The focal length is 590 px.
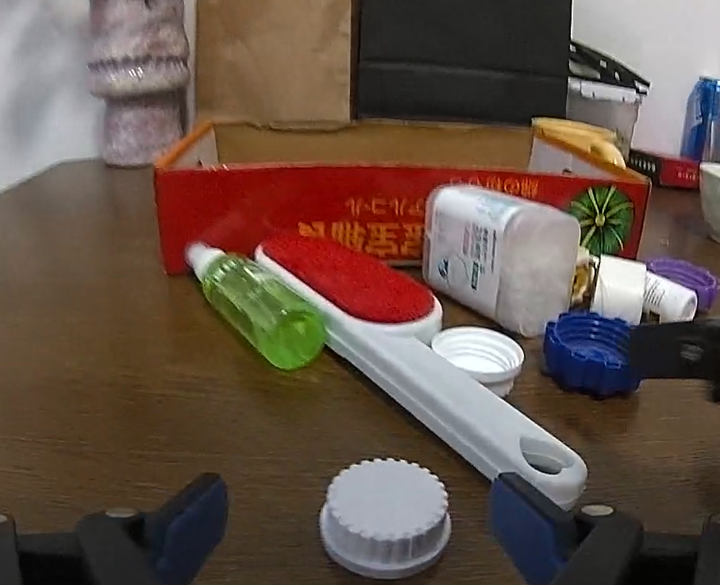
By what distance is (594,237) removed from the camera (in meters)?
0.387

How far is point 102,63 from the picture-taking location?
2.118 ft

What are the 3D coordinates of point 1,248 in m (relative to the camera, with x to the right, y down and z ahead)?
(-0.296, -0.042, 0.427)

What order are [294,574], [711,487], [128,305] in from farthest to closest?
[128,305] → [711,487] → [294,574]

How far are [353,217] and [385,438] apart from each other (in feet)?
0.570

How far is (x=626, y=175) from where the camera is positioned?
0.402 metres

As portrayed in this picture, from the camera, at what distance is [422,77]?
2.206ft

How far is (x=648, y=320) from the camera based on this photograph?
0.320 m

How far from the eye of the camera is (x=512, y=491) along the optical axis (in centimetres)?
12.4

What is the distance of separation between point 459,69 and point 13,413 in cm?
60.6

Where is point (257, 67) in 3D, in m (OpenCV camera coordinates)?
(-0.129, -0.287, 0.708)

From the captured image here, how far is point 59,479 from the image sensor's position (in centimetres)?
19.3

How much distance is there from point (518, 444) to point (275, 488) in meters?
0.087

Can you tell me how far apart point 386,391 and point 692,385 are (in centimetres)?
16.0

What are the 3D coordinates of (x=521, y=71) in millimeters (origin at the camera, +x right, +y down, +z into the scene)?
(193, -269, 664)

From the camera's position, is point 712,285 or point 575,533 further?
point 712,285

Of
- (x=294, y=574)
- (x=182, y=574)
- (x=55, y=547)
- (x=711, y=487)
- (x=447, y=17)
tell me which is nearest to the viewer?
(x=55, y=547)

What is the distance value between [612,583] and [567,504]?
0.389ft

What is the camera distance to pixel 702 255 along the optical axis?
464 millimetres

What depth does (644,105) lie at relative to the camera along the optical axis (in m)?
0.785

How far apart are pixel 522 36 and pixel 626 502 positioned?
60.5cm

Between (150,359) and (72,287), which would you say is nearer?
(150,359)

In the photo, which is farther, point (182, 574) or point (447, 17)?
point (447, 17)
